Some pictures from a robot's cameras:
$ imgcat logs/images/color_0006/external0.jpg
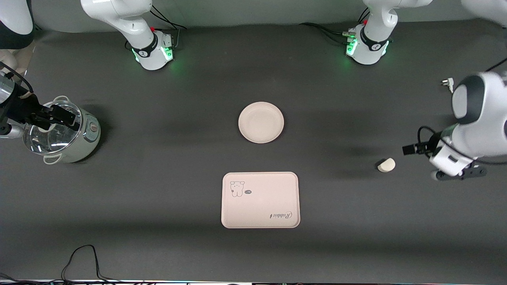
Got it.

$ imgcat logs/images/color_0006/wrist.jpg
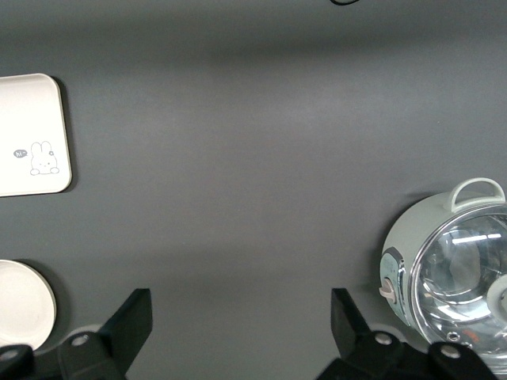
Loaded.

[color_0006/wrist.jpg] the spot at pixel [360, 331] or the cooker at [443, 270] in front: The spot at pixel [360, 331].
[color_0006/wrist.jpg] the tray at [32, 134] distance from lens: 59 cm.
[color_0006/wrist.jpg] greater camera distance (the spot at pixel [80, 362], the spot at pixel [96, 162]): The spot at pixel [96, 162].
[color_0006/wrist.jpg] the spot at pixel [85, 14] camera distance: 55 cm.
